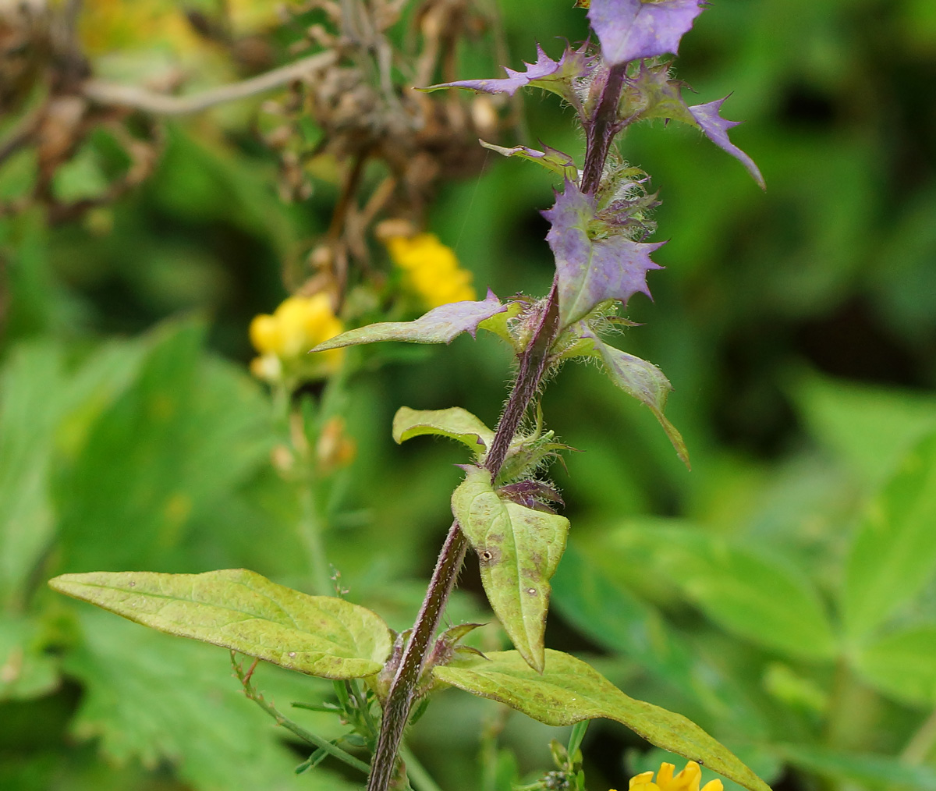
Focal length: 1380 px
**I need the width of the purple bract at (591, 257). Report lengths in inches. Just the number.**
0.6

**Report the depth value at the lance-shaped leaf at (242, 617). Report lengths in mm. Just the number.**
210

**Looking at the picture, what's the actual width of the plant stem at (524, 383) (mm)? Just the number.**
3

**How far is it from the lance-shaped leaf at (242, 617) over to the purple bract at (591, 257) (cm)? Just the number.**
7.5

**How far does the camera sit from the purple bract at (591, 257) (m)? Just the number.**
0.194

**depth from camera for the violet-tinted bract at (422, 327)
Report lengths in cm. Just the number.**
20.6

